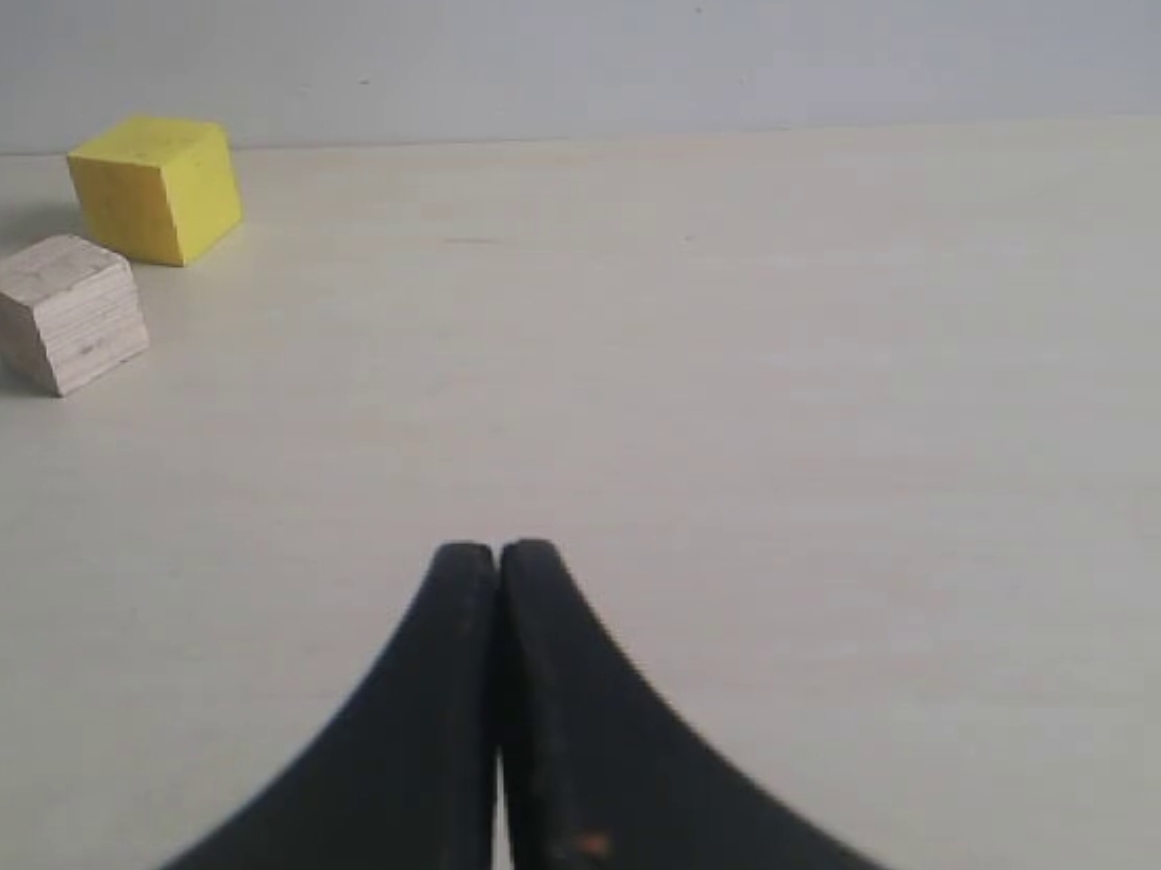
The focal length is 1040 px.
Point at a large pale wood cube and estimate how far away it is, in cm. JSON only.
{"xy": [57, 302], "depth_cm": 45.5}
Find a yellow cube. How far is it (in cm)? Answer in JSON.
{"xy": [156, 186], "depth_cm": 54.4}
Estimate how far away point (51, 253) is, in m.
0.484
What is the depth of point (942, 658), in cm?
32.8
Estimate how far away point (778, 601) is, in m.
0.350
